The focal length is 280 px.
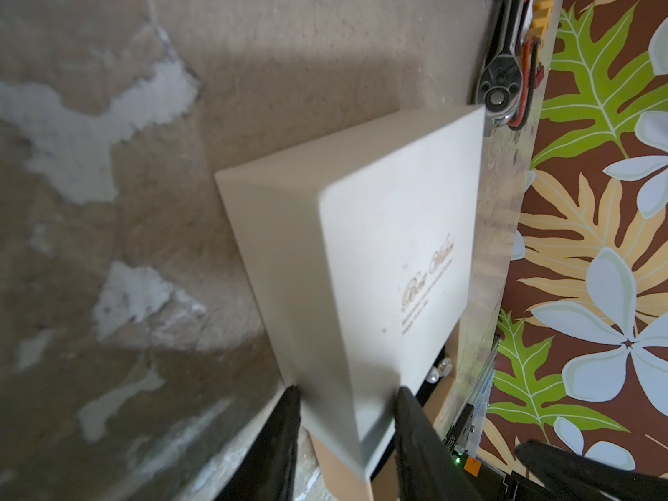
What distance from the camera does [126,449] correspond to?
0.226 ft

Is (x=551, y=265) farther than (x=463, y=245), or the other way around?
(x=551, y=265)

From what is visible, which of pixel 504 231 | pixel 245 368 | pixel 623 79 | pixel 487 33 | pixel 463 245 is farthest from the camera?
pixel 623 79

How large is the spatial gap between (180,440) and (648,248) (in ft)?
2.054

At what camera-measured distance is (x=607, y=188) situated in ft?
1.413

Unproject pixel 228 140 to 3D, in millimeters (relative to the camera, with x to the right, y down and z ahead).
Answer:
(-26, -26, 71)

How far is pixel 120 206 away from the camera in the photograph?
5.8 cm

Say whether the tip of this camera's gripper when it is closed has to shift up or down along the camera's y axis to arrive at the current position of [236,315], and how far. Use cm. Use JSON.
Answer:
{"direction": "up", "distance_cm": 3.1}

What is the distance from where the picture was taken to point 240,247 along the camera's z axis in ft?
0.252

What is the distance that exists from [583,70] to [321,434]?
0.627 m

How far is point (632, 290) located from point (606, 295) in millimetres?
33

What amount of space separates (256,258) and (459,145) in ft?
0.233

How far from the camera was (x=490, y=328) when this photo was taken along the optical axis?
462 mm

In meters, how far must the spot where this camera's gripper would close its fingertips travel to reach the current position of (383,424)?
0.013

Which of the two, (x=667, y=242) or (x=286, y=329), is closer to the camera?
(x=286, y=329)

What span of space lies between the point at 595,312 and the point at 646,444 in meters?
0.211

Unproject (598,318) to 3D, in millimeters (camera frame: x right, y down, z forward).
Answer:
(458, 110, 460)

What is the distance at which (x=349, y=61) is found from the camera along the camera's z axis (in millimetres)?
95

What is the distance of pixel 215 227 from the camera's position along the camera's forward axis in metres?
0.073

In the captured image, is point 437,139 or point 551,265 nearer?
point 437,139

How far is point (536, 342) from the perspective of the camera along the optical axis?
53.0 centimetres

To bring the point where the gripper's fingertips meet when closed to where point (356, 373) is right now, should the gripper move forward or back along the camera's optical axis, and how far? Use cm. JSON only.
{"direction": "back", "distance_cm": 2.6}

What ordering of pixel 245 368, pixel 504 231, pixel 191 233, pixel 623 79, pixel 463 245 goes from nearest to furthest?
pixel 191 233 < pixel 245 368 < pixel 463 245 < pixel 504 231 < pixel 623 79

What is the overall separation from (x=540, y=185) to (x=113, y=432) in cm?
62.2

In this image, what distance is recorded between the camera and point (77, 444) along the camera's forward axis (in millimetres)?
61

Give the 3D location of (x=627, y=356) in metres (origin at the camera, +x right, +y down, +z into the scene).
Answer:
(0.490, 0.166, 0.441)

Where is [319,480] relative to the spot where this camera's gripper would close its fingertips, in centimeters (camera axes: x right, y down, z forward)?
(-1.2, 5.5, 4.2)
